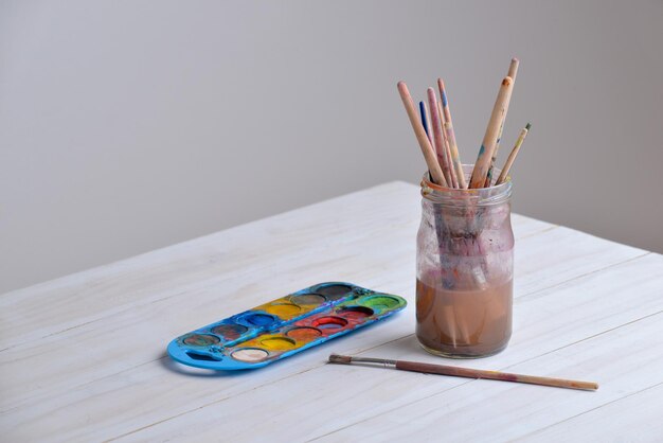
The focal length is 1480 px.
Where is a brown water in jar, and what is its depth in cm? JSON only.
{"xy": [464, 320], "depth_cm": 102.7}
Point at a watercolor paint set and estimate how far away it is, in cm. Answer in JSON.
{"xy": [284, 326], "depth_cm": 109.3}
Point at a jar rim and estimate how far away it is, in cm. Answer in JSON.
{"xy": [466, 193], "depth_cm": 100.5}
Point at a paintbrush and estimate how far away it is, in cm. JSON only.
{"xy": [467, 373], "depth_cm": 101.2}
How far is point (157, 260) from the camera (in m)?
1.260
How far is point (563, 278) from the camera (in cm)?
116.8
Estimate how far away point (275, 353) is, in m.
1.049
